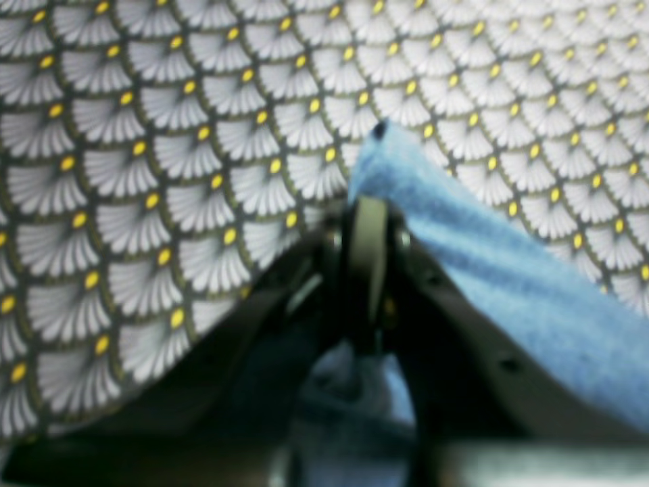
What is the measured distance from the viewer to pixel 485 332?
0.225 ft

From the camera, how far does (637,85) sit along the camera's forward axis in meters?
0.218

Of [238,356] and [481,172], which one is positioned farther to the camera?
[481,172]

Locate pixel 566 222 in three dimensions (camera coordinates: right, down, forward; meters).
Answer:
(0.128, -0.011, 0.183)

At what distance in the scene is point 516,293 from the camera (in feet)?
0.495

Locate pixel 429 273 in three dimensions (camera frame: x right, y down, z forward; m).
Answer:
(0.026, 0.007, 0.089)

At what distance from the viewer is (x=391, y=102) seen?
0.197m

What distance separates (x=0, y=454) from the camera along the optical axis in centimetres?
13.7

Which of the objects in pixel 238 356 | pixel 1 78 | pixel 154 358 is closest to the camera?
pixel 238 356

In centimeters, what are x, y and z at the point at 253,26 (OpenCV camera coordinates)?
(-3.8, -11.8, 20.4)

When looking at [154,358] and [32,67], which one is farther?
[32,67]

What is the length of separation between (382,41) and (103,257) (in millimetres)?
182

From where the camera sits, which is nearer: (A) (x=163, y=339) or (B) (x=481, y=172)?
(A) (x=163, y=339)

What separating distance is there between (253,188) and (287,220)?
2.2 cm

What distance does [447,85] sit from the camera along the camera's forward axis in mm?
204

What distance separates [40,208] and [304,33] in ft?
0.507

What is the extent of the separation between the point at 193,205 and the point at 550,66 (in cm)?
22.4

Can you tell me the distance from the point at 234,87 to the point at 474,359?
0.582 ft

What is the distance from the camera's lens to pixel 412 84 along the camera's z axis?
202 mm

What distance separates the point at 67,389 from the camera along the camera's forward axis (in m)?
0.145

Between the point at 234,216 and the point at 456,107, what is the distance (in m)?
0.134

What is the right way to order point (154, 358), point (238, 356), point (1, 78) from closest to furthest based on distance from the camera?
point (238, 356) < point (154, 358) < point (1, 78)

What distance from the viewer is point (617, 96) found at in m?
0.214
